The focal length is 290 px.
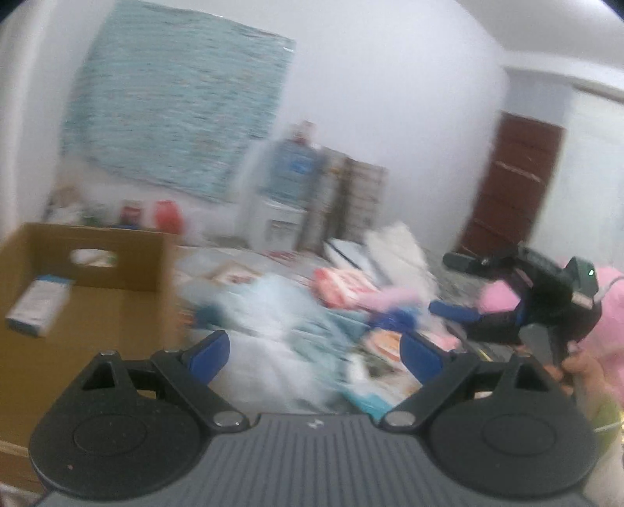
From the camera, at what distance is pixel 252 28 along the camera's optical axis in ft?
4.52

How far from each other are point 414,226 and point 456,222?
646mm

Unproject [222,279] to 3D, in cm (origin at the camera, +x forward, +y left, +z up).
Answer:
(60.6, 20.1, -2.7)

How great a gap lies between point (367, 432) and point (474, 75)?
328.5 centimetres

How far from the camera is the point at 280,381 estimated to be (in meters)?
0.30

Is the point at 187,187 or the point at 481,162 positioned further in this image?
the point at 481,162

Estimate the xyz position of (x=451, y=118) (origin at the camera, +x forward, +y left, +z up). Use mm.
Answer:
(2287, -1286, 1407)

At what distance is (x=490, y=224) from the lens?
2.59 metres

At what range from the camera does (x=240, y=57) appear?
1.46 meters

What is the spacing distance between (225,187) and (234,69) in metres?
0.80

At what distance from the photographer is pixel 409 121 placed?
2.13 m

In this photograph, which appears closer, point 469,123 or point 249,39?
point 249,39

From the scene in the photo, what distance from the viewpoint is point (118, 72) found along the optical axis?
3.830ft

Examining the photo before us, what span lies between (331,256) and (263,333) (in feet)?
1.72

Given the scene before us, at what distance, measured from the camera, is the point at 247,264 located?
0.71 metres

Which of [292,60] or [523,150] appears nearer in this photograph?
[292,60]

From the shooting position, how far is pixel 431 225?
8.973 ft

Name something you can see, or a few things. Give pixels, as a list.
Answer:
- white-and-blue carton (37, 306)
